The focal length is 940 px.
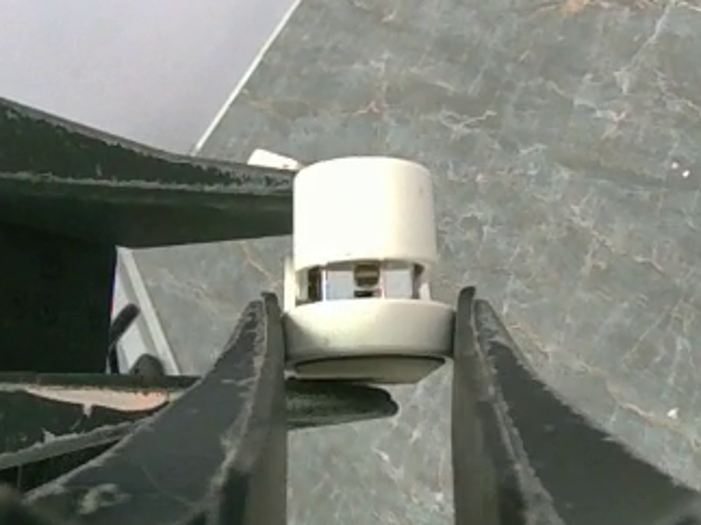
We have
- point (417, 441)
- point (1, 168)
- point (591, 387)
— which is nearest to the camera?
point (1, 168)

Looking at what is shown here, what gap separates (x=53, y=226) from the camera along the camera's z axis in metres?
0.193

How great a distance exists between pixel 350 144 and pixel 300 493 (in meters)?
0.215

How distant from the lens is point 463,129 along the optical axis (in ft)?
1.682

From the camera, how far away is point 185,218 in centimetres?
17.8

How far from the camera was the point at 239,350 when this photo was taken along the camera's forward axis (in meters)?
0.119

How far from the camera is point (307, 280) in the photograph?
0.474 feet

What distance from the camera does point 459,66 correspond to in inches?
21.07

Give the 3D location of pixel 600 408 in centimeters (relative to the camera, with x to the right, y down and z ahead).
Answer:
(10.3, 6.0, 38.5)

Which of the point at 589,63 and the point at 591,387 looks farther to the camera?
the point at 589,63

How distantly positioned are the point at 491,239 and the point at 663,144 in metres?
0.099

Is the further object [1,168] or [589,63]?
[589,63]

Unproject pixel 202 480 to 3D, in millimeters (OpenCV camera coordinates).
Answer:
(-12, 18, 80)

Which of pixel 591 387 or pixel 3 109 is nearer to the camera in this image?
pixel 3 109

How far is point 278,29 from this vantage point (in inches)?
28.20

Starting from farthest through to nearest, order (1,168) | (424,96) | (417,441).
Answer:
(424,96) > (417,441) > (1,168)

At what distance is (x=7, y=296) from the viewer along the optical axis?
0.646 feet

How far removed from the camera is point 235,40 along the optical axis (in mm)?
786

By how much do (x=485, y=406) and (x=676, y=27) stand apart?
377 millimetres

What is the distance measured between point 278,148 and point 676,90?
12.04 inches

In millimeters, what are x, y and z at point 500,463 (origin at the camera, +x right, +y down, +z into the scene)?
(14, 18, 85)

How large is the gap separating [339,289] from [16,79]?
26.26 inches
